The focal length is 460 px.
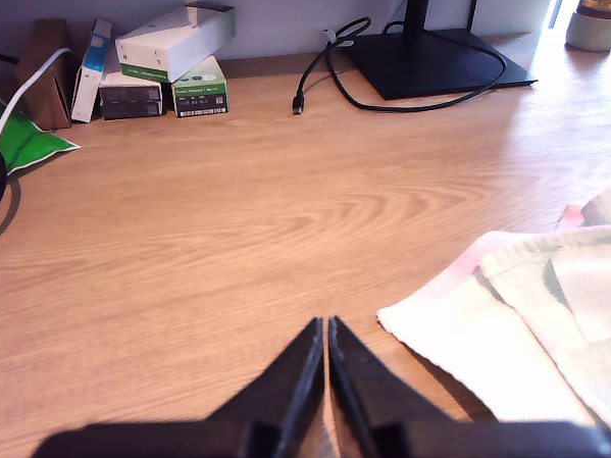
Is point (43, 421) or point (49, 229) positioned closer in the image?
point (43, 421)

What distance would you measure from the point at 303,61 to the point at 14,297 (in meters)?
0.401

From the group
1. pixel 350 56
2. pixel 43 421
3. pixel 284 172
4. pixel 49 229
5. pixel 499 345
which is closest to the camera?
pixel 43 421

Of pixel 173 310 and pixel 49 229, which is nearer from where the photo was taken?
pixel 173 310

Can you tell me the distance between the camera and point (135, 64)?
0.428 meters

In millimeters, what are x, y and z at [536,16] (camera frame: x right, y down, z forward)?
(329, -303, 661)

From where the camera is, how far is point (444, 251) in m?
0.286

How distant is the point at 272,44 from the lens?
580 millimetres

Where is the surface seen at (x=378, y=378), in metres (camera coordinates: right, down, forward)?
(0.015, 0.030, 0.093)

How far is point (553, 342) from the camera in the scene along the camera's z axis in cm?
23.6

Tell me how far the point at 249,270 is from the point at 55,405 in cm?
11.4

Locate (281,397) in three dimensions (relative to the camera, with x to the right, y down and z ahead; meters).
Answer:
(-0.005, 0.032, 0.087)

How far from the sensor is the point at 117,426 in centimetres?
5.8

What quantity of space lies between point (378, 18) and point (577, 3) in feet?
0.858

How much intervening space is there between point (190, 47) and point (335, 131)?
17.0cm

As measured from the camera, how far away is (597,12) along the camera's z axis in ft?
1.907

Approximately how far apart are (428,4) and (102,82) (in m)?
0.424

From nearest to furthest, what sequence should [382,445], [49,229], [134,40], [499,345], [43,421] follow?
1. [382,445]
2. [43,421]
3. [499,345]
4. [49,229]
5. [134,40]

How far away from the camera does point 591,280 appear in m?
0.265

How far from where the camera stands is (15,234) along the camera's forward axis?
0.955ft

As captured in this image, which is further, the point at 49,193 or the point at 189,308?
the point at 49,193

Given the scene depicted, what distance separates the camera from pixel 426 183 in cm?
34.4

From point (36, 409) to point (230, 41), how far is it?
18.55 inches
